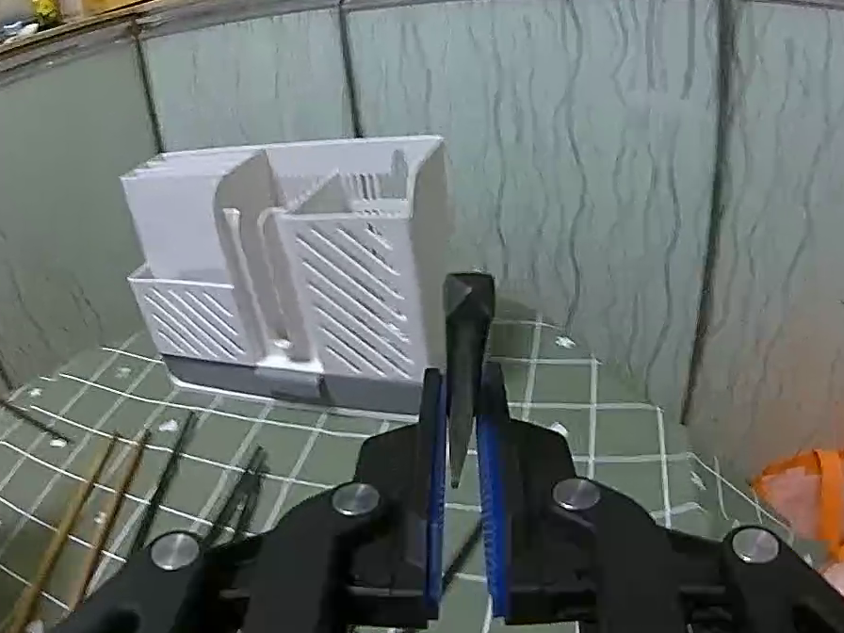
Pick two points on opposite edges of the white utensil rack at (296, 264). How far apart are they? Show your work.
True span ≈ 18.3 cm
Edge pixels: (284, 144), (294, 396)
Apparent span = √((294 - 284)² + (396 - 144)²) = 252 px
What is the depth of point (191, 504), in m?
0.335
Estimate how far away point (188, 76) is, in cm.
84.0
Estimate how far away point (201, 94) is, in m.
0.845
